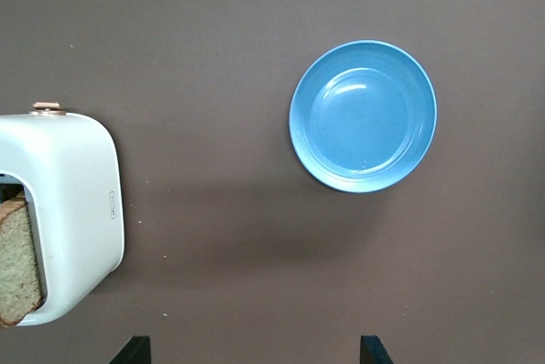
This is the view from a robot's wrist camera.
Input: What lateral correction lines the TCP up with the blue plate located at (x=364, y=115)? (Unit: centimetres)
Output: 12.6 right
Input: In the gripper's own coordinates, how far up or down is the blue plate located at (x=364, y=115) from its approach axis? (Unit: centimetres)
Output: 16.1 up
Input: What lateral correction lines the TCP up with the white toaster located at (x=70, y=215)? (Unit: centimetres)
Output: 21.3 left
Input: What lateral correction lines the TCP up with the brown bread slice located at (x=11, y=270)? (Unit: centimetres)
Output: 24.0 left
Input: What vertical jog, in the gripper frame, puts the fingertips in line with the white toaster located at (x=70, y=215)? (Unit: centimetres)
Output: 3.6 up
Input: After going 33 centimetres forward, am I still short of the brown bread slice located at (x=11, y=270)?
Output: No
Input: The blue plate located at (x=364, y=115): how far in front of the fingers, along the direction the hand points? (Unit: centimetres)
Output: 34.1
